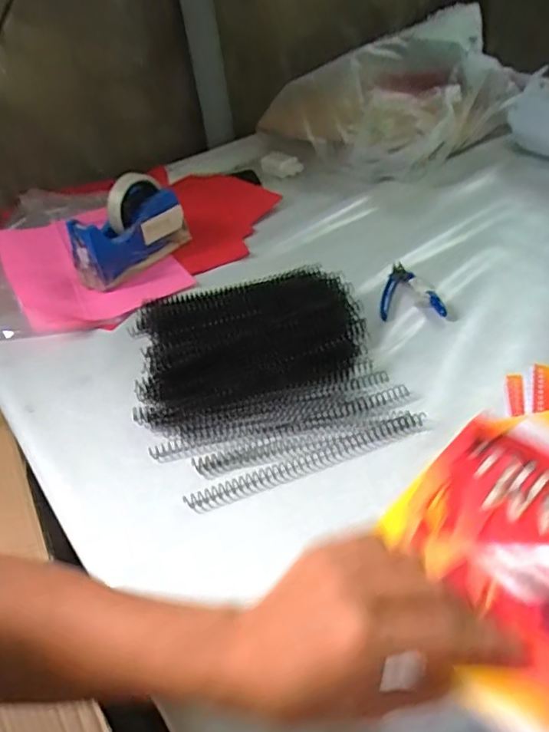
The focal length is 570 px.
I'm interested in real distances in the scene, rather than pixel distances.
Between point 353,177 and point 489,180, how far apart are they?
210mm

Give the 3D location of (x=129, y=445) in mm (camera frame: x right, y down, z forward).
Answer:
(-134, 74, 525)

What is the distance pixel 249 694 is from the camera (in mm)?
260

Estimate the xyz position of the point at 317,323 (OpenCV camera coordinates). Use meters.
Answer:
(0.044, -0.044, 0.579)

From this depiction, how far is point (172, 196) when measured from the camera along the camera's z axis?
77.8 centimetres

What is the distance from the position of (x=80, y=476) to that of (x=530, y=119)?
2.652 feet

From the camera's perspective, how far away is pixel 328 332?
0.574 metres

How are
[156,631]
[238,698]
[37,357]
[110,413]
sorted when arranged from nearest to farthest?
[238,698] → [156,631] → [110,413] → [37,357]

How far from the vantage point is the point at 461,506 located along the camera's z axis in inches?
14.15

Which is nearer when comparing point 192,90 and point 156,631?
point 156,631

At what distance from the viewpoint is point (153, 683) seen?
27.6 centimetres

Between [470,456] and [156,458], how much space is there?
27.0cm

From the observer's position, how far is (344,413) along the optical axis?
0.531 m

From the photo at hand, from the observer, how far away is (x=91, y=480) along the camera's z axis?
50.7 centimetres

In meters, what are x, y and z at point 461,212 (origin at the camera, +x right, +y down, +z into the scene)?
(0.271, -0.223, 0.819)

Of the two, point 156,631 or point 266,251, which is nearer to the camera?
point 156,631

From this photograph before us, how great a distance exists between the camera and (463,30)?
1290 millimetres

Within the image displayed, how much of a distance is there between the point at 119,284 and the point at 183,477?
34.4 centimetres

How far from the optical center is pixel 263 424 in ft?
1.727

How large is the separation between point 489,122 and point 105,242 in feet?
2.132

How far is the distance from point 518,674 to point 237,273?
54.9 cm

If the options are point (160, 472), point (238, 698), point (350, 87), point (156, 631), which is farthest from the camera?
point (350, 87)
